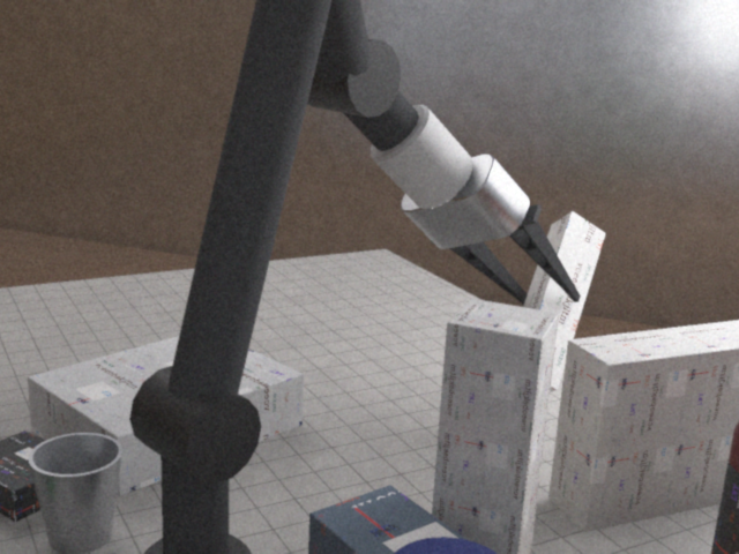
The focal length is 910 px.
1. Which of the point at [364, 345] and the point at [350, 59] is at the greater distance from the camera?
The point at [364, 345] is the farther one.
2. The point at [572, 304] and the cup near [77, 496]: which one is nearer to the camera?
the cup near [77, 496]
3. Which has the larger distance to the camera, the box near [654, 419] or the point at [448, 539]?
The farther one is the box near [654, 419].
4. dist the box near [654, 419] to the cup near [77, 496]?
My estimate is 472 mm.
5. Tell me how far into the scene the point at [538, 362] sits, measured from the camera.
Looks like 624 mm.
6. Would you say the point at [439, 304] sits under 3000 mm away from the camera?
yep
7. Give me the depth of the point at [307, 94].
Approximately 606 mm.
